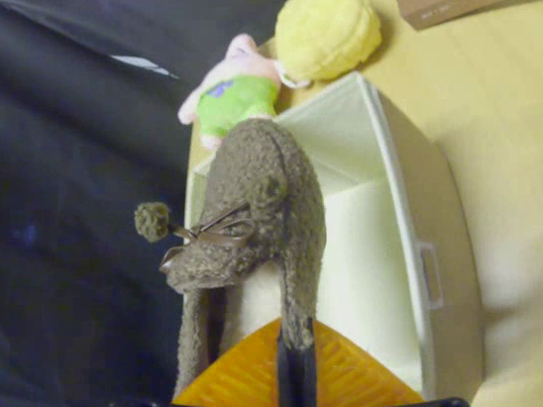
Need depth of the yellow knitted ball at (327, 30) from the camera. 36.1cm
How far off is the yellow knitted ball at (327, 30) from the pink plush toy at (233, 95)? 19.4cm
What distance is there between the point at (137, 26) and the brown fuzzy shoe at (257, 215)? 88.0cm
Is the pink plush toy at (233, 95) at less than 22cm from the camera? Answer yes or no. no
